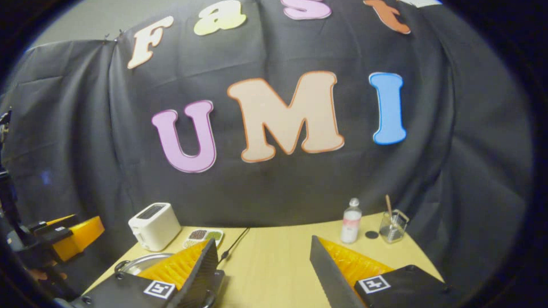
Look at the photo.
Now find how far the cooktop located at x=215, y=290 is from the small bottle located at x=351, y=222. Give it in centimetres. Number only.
47.5

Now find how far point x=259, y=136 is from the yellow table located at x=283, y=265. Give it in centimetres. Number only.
49.8

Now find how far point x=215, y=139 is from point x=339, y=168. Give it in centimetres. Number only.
46.8

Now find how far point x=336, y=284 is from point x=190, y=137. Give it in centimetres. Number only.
68.1

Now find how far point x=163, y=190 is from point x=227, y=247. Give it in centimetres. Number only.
38.8

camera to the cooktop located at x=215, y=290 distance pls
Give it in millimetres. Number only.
330

